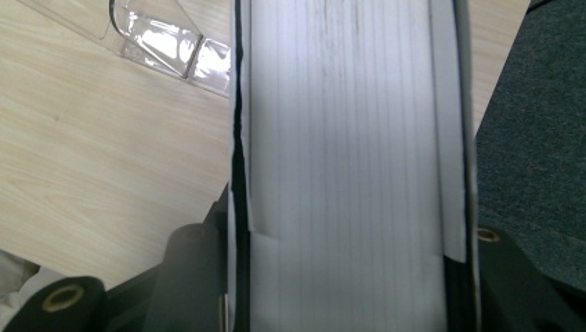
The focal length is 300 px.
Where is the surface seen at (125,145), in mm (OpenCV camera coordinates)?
(-169, -20, 301)

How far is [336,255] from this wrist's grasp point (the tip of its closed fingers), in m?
0.049

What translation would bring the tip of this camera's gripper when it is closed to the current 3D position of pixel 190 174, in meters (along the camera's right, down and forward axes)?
(-0.111, 0.003, 0.187)

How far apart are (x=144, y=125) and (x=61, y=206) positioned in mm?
123

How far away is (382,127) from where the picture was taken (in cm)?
6.4

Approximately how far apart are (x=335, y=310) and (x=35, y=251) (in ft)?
1.233

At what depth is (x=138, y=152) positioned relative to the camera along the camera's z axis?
0.987ft

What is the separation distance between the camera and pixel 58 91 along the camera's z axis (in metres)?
0.303

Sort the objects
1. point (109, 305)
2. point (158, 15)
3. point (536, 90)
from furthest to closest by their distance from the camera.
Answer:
point (536, 90) → point (158, 15) → point (109, 305)

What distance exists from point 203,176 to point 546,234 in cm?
115.6

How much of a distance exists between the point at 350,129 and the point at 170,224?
0.282m

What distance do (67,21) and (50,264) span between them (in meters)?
0.249

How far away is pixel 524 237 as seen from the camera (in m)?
0.975

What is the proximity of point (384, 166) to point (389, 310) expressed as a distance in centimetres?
3.1

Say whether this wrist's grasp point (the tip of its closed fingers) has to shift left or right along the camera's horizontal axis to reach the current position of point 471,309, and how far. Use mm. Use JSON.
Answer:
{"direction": "right", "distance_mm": 27}

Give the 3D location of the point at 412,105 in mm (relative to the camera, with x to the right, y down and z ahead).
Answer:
(26, -13, 64)

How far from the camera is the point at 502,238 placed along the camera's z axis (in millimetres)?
71

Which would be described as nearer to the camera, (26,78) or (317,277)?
(317,277)

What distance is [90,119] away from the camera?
302 mm

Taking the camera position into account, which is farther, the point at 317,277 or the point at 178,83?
the point at 178,83

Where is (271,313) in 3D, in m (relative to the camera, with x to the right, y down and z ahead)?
(-0.005, 0.033, 0.066)

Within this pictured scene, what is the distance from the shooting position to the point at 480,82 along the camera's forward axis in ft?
0.926

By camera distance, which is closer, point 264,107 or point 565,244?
point 264,107

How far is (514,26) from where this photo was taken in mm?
279

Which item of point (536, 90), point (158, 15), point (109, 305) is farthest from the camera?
point (536, 90)

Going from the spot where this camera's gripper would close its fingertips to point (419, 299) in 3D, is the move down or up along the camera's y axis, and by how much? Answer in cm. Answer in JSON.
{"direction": "down", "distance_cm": 2.2}

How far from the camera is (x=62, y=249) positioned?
12.19 inches
